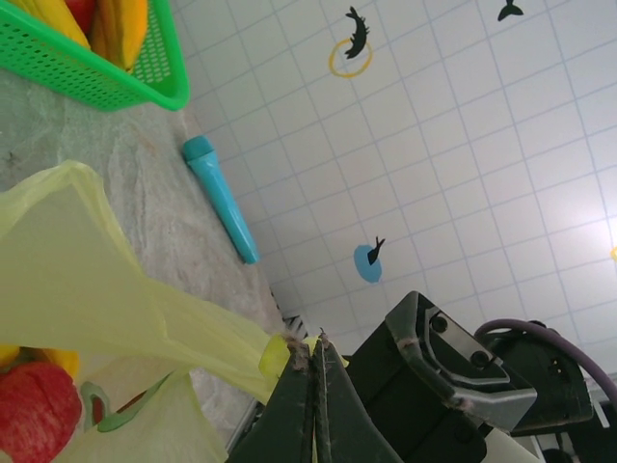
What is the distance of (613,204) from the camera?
2.143 feet

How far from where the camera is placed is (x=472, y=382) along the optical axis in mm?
145

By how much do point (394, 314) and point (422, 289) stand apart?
632mm

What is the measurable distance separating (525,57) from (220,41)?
551 mm

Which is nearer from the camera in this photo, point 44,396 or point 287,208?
point 44,396

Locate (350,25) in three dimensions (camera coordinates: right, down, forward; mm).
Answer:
(77, -372, 673)

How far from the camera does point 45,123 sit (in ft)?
1.256

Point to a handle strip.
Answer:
(116, 309)

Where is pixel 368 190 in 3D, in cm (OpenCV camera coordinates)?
(11.9, -8.3, 73.6)

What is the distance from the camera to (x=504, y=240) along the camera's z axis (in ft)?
2.317

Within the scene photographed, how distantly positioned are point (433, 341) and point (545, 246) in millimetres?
654

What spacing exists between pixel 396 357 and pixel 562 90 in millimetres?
664

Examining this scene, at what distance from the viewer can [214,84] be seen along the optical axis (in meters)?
0.750

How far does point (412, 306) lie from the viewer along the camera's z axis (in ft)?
0.526

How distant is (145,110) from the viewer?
54.9 centimetres

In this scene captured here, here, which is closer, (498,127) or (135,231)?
(135,231)

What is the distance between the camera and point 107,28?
42.9cm

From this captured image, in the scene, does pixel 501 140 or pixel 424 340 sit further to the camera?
pixel 501 140
